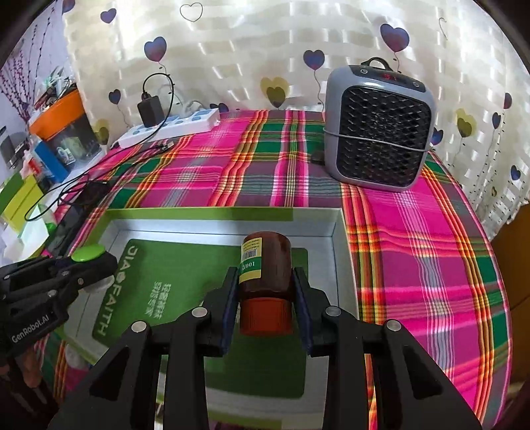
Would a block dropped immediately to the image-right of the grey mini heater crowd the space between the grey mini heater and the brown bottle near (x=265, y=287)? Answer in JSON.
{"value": "no"}
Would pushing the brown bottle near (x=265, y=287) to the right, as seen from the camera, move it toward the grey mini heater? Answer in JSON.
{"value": "yes"}
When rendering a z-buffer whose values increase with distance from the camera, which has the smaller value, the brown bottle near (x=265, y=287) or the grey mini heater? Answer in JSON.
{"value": "the brown bottle"}
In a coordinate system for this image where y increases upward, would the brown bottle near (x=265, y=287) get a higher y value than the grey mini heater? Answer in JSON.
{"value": "no"}
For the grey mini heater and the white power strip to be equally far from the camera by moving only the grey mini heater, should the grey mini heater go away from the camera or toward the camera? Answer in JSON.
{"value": "away from the camera"}
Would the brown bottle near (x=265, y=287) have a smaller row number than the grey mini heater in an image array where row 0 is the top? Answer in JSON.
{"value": "no"}
